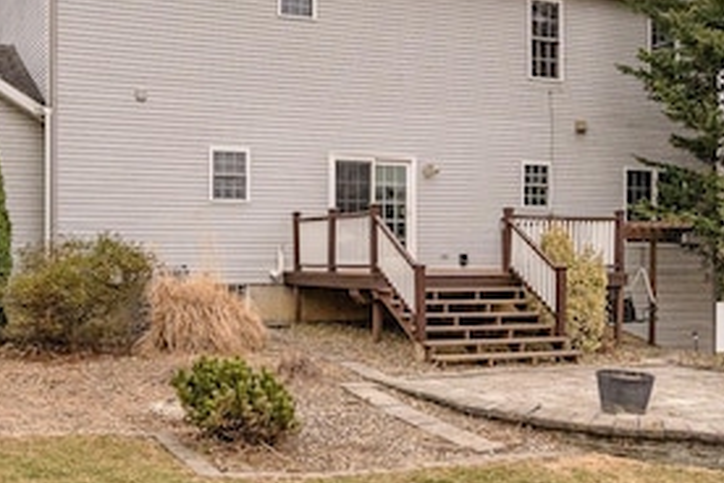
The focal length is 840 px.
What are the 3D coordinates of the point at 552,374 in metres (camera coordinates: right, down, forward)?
(2.27, 1.63, 10.69)

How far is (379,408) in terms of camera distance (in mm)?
8459

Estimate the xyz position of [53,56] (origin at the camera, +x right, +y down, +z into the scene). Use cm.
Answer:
(-487, -292, 1269)

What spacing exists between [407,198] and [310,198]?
1910 millimetres

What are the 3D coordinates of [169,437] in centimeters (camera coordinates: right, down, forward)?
(-161, 163, 677)

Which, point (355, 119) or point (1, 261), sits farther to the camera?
point (355, 119)

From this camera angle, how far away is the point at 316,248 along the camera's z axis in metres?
14.1

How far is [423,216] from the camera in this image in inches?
621

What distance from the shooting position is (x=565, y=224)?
1368cm

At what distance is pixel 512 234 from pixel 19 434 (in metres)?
8.45

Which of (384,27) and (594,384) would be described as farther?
(384,27)

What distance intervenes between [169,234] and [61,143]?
2.29 meters

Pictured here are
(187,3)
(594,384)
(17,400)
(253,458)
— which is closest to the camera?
(253,458)

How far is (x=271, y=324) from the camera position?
46.1 ft

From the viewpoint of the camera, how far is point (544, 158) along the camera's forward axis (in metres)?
17.1

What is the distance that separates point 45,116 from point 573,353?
862 centimetres

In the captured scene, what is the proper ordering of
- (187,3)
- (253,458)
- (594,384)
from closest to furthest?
(253,458) < (594,384) < (187,3)

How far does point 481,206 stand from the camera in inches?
645

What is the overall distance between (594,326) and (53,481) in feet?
29.5

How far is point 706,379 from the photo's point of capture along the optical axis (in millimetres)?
10956

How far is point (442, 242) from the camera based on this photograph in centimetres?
1590

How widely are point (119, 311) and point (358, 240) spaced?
4.09 metres

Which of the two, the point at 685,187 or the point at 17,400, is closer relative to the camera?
the point at 17,400
